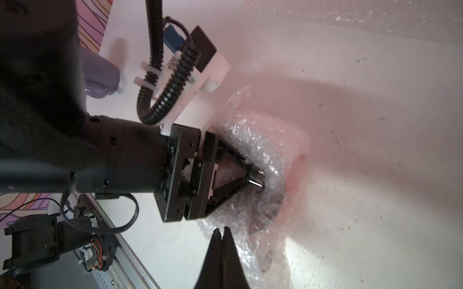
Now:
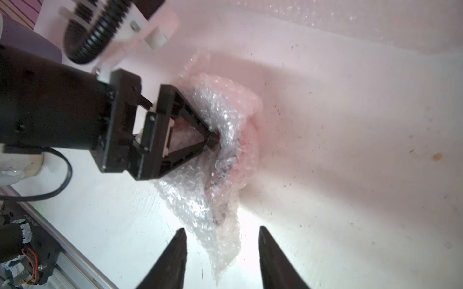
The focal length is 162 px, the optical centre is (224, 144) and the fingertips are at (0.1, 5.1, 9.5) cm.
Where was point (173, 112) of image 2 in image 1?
[217, 158]
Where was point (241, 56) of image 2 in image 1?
[291, 74]
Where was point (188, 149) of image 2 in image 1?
[230, 186]
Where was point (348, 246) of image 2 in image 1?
out of view
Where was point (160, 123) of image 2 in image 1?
[206, 169]
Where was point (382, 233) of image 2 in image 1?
out of view
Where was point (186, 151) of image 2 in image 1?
[228, 188]
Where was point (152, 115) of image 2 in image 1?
[200, 162]
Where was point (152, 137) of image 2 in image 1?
[199, 183]
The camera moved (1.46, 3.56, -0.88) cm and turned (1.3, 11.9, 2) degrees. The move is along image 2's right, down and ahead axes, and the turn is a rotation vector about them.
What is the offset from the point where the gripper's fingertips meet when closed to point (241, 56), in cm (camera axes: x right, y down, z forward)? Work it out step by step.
Same point in image 1: (291, 74)
Lens distortion: small, but non-square pixels can throw off triangulation
Estimated depth ≈ 23.6 cm
Right of the camera ≈ 2.4 cm
Down from the camera ≈ -12.0 cm
Offset = (right, down, depth) − fingertips = (2.4, -12.0, 23.6) − (0.1, 5.1, 9.5) = (2.3, -17.1, 14.1) cm
Between the fingers? no
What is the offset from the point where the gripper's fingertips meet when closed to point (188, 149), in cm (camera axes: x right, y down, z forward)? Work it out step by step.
Same point in image 1: (230, 186)
Lens distortion: small, but non-square pixels can throw off triangulation
Estimated depth ≈ 16.1 cm
Right of the camera = (x − centre x) × depth / focal length = (188 − 224) × 16.1 / 162 = -3.6 cm
Down from the camera = (y − centre y) × depth / focal length = (149 − 144) × 16.1 / 162 = 0.5 cm
Offset = (right, down, depth) − fingertips = (-3.6, 0.5, 16.1) − (0.1, 5.1, 9.5) = (-3.7, -4.6, 6.6) cm
Between the fingers? no
